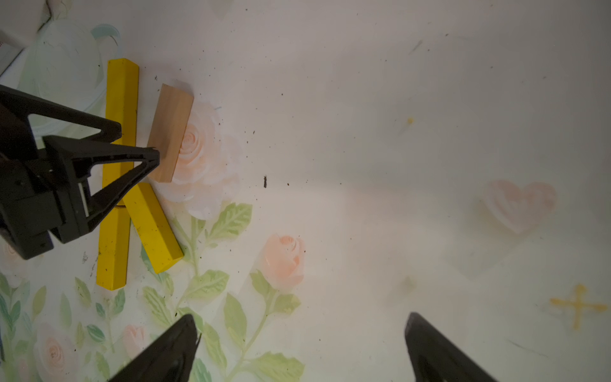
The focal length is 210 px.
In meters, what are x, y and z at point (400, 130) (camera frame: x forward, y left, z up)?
(0.165, -0.078, 0.050)

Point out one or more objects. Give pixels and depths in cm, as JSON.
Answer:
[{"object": "straight stem", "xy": [113, 248], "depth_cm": 24.8}, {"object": "tan block", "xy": [171, 132], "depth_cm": 22.8}]

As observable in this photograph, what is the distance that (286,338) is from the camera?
0.199m

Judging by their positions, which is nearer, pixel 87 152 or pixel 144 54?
pixel 87 152

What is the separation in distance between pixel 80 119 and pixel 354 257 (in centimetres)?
26.7

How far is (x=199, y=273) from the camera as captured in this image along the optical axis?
229 millimetres

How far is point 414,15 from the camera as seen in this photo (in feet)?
0.527

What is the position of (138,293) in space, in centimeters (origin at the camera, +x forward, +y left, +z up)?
(25.8, 19.5, -10.6)

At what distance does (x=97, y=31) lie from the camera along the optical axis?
27.4 cm

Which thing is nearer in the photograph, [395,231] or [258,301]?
[395,231]

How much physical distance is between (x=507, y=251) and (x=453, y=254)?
3.2 centimetres

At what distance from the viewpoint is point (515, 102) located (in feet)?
0.472

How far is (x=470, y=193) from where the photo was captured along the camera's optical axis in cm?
15.2

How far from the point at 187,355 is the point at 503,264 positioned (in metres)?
0.196

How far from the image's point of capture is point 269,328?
205 millimetres

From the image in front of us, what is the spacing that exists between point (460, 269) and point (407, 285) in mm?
38

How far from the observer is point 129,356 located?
0.266m

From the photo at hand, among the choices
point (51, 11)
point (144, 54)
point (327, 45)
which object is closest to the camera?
point (327, 45)
